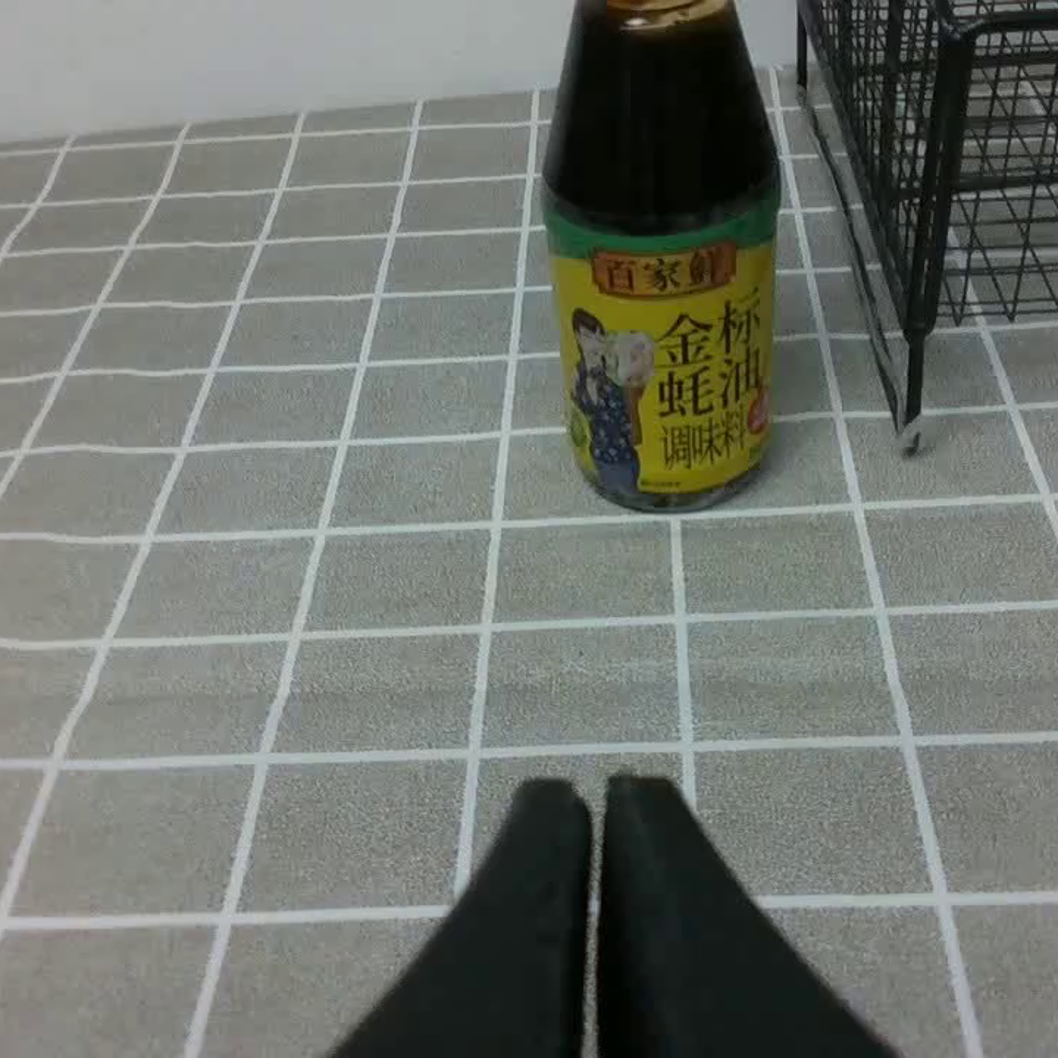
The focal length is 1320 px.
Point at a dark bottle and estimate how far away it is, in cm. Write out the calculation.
Location: (660, 200)
Edges: (551, 254), (773, 254)
Apparent size = 773 − 551 = 222 px
Physical size ≈ 5.5 cm
Distance from the camera = focal length × physical size ÷ apparent size = 1320 × 5.5 ÷ 222 = 32.7 cm
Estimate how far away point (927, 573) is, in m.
0.34
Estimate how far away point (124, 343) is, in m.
0.46
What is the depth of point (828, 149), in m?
0.52
